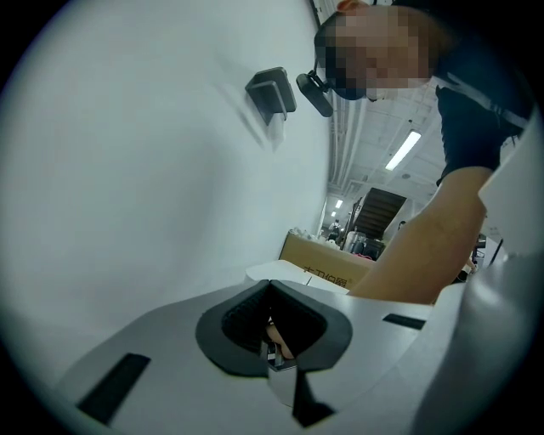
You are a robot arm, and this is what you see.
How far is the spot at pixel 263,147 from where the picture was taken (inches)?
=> approximately 17.1 inches
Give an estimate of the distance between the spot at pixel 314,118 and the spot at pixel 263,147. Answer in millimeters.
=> approximately 795 millimeters
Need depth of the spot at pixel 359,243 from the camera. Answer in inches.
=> approximately 115.9 inches
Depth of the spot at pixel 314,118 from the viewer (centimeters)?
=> approximately 86.3 centimeters
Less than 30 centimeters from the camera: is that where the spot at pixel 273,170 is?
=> no
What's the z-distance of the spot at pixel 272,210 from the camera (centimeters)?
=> approximately 65.2 centimeters
